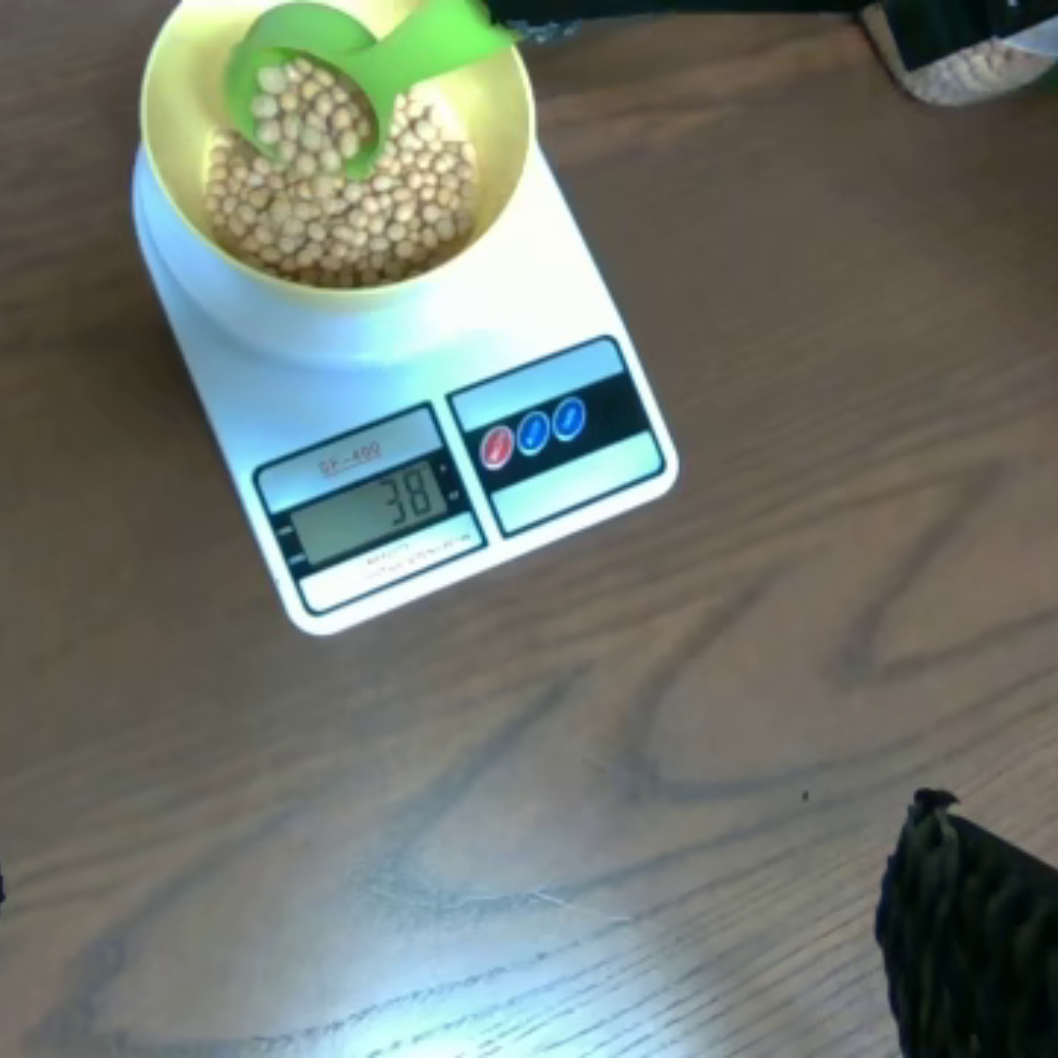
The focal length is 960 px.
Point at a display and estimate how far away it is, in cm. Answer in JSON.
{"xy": [377, 509], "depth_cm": 33.2}
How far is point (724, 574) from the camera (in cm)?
35.9
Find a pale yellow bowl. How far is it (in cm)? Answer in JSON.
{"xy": [483, 89], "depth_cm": 31.4}
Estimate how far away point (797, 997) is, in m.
0.334
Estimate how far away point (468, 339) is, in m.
0.340
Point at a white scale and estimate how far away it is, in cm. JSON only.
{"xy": [436, 424], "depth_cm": 33.6}
